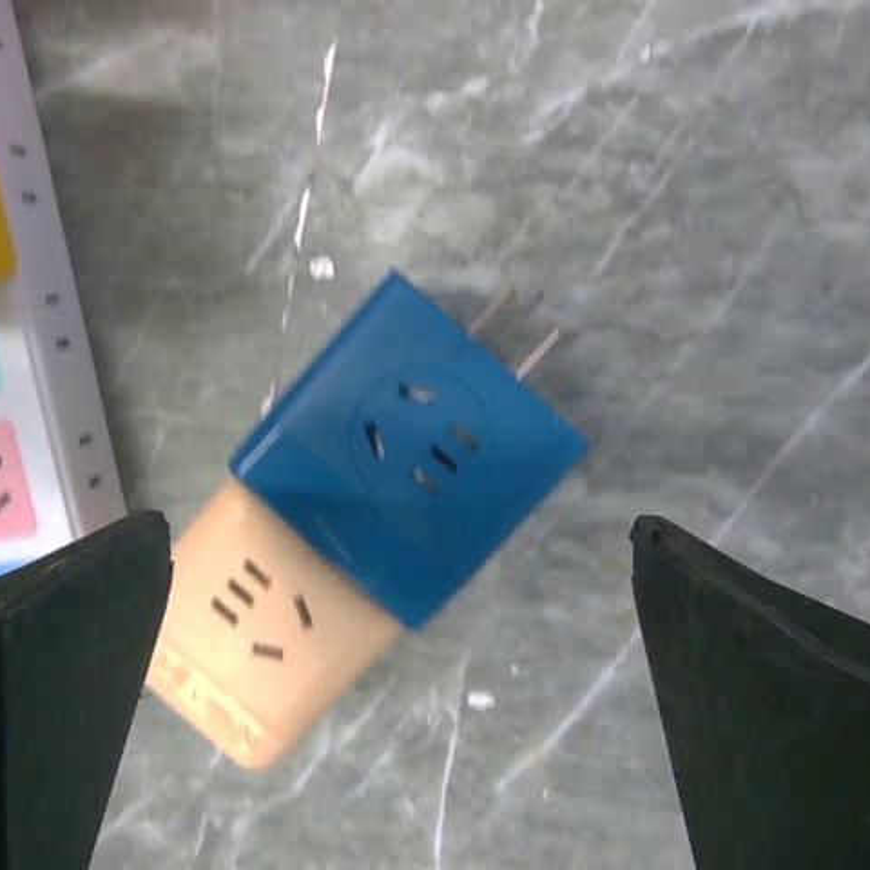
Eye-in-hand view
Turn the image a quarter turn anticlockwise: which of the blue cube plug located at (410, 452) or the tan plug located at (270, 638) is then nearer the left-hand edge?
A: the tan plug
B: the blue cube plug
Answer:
B
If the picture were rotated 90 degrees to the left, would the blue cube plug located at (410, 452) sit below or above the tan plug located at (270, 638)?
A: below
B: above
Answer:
B
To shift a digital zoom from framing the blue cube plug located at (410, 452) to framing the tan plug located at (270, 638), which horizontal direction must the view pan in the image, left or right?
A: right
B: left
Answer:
B
